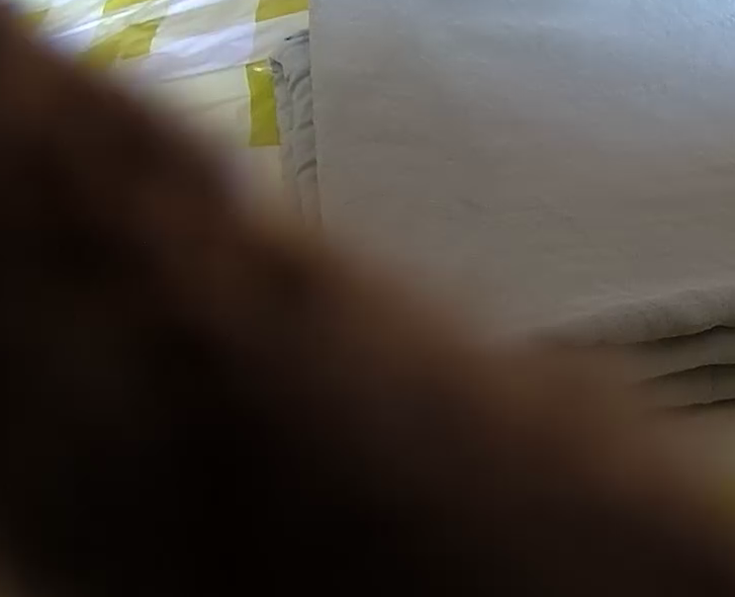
- The surface at (676, 385) or the surface at (331, 185), farther from camera?
- the surface at (331, 185)
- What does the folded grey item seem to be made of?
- It seems to be made of soft fabric.
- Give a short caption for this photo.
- Folded grey cloth behind a dark blur
- The surface at (160, 46) or the spot at (609, 134): which one is nearer the camera?
- the spot at (609, 134)
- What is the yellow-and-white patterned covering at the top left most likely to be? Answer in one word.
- Tablecloth
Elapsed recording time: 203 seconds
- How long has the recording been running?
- The recording has been running for 203 seconds.
- Who is nearer to the camera, the surface at (341, 212) or the surface at (90, 14)?
- the surface at (341, 212)
- Does the surface at (273, 84) sit beyond the 170 mm mark from the camera?
- yes
